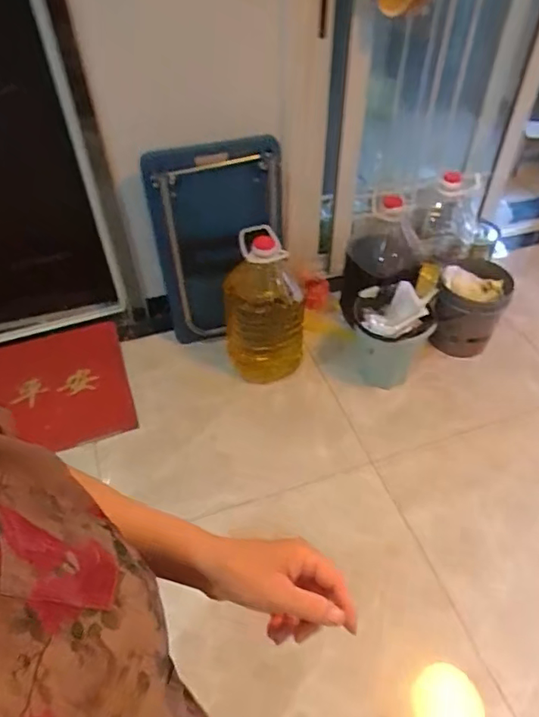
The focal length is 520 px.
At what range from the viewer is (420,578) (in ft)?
4.42

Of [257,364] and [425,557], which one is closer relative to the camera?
[425,557]

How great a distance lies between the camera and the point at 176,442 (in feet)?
5.66

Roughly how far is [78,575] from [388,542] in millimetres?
1263

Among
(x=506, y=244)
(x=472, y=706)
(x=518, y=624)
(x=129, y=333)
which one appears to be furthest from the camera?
(x=506, y=244)

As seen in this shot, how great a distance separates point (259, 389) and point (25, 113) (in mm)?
1204

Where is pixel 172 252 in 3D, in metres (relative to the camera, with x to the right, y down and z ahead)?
(-0.348, -0.377, 1.850)

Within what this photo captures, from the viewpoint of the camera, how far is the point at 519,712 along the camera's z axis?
1.13 m

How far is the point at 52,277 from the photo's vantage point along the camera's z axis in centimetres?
198.4

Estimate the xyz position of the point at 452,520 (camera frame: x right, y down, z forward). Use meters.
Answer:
(0.536, 0.476, 1.501)

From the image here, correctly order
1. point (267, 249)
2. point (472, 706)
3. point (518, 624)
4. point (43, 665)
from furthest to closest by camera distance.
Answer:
1. point (267, 249)
2. point (518, 624)
3. point (472, 706)
4. point (43, 665)

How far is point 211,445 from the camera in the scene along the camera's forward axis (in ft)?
5.50

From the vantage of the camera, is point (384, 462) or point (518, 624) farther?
point (384, 462)

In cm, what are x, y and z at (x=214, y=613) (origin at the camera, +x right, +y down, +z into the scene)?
(-11.9, 55.4, 111.6)

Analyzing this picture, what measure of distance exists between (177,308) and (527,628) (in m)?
1.50

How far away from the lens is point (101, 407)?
71.24 inches

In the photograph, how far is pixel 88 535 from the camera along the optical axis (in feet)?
1.07

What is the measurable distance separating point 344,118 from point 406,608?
1633mm

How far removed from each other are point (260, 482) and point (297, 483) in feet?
0.38

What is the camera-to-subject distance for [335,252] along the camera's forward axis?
2.17 m

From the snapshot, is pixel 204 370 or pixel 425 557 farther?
pixel 204 370

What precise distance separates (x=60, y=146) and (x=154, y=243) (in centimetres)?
43.8

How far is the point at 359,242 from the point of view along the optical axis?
1729 mm
